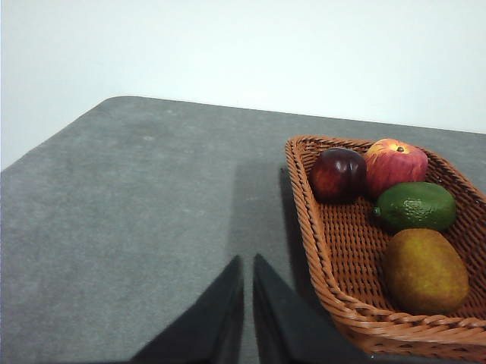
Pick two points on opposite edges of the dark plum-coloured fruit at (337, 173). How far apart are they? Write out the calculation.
True size ≈ 6.2 cm
Edges: (337, 148), (337, 202)
Apparent size = 202 - 148 = 54 px
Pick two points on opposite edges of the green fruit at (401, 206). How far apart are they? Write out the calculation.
True size ≈ 7.8 cm
Edges: (373, 208), (455, 205)
Apparent size = √((455 - 373)² + (208 - 205)²) = 82 px
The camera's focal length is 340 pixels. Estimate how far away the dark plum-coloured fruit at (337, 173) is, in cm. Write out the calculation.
Distance from the camera = focal length × true size / apparent size = 340 × 6.2 / 54 = 39.0 cm
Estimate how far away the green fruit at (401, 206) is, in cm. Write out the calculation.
Distance from the camera = focal length × true size / apparent size = 340 × 7.8 / 82 = 32.3 cm
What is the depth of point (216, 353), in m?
0.075
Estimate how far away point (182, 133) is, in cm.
56.9
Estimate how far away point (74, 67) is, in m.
0.682
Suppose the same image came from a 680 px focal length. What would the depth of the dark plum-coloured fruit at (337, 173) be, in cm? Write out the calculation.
Distance from the camera = focal length × true size / apparent size = 680 × 6.2 / 54 = 78.1 cm
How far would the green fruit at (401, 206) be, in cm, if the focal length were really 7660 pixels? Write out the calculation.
Distance from the camera = focal length × true size / apparent size = 7660 × 7.8 / 82 = 728.6 cm
